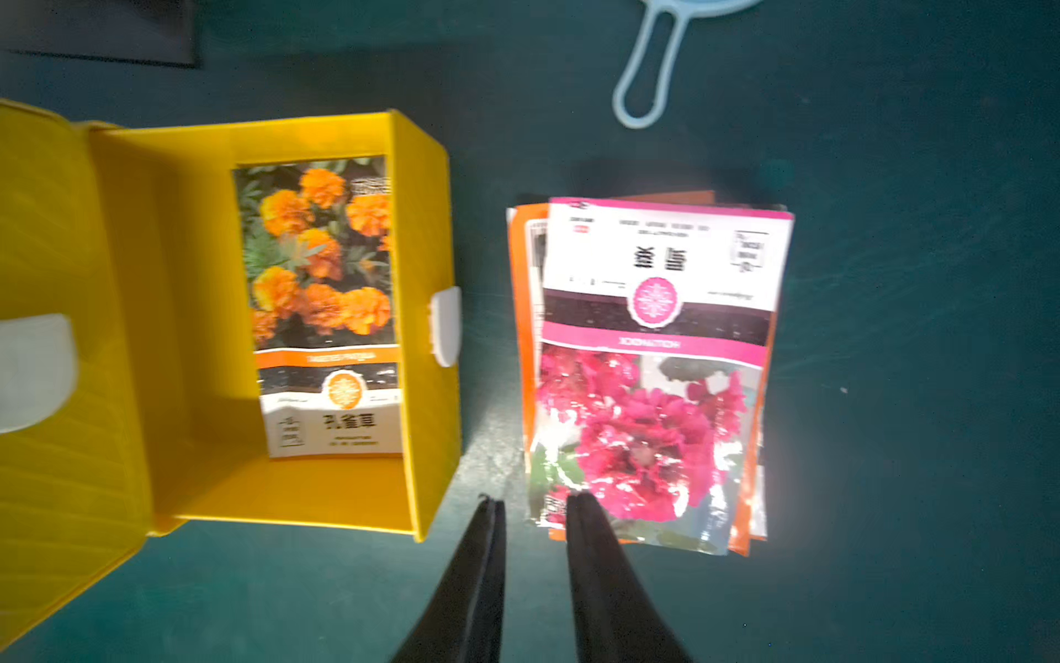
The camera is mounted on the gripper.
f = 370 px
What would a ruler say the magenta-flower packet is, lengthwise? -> 16.1cm
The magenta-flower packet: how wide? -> 10.7cm
